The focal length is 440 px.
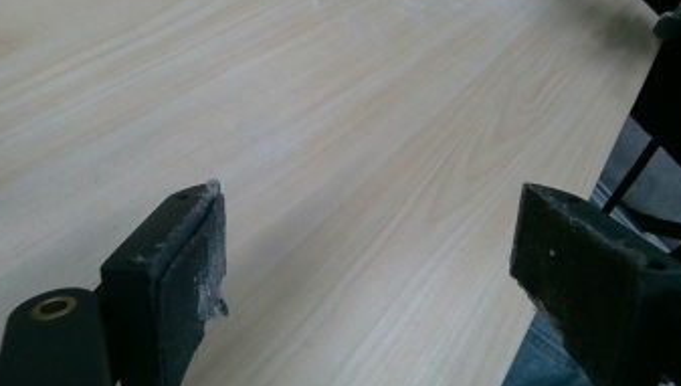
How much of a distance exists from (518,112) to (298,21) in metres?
0.155

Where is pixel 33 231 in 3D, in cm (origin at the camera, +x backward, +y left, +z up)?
(-14.2, 10.1, -1.3)

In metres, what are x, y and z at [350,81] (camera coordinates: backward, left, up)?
(-0.234, -0.005, 0.060)

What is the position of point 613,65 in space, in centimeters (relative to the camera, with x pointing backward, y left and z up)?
(-37.7, -23.4, 10.9)

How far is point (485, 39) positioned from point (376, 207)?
0.580 ft

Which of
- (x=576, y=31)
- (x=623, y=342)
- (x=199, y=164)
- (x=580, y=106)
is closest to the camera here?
(x=623, y=342)

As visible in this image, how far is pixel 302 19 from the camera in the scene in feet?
0.785

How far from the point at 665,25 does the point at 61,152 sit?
391 mm

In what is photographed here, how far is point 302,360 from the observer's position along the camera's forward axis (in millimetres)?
161

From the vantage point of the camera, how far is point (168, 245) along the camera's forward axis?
0.072 meters

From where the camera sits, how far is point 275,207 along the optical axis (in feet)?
0.602

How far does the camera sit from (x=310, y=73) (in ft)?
0.736

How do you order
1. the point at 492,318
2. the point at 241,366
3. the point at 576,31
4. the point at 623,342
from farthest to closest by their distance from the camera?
the point at 576,31, the point at 492,318, the point at 241,366, the point at 623,342

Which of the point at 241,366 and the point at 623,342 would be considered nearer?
the point at 623,342

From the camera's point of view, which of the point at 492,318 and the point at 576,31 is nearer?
the point at 492,318

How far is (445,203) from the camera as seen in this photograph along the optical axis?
8.92 inches

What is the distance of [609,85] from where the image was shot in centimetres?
35.8

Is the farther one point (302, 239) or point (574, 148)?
point (574, 148)

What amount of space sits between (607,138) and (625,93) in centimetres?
7.3

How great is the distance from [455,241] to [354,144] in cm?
6.9

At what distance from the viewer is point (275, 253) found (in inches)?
6.86

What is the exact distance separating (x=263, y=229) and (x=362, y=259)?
4.5 centimetres

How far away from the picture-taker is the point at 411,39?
0.896 ft
